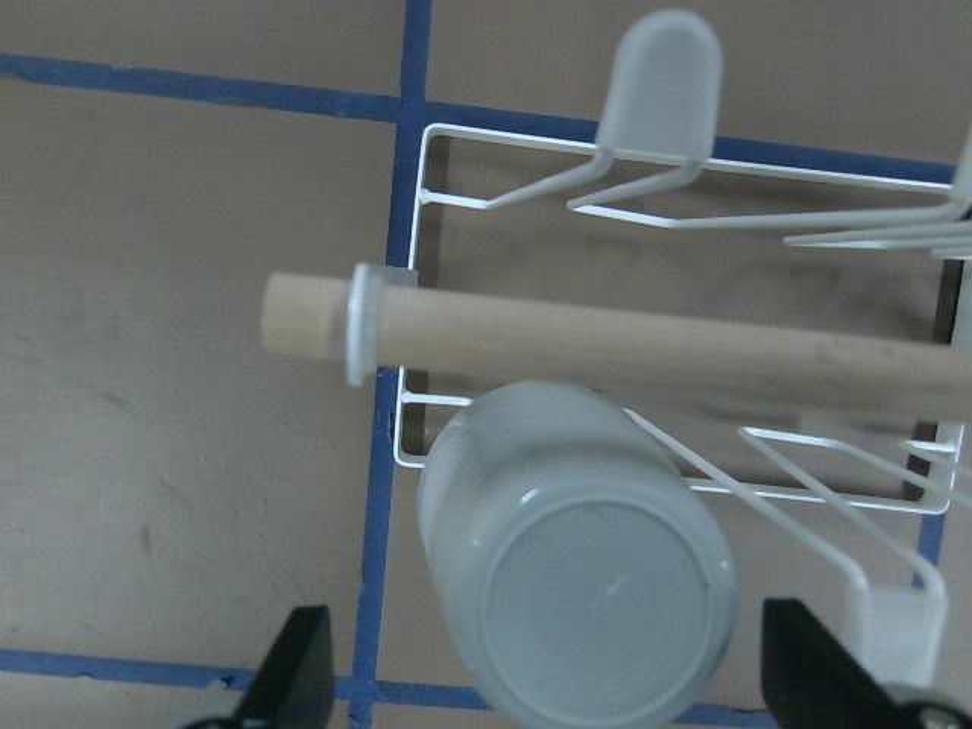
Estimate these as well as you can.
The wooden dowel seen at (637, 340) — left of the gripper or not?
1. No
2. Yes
1

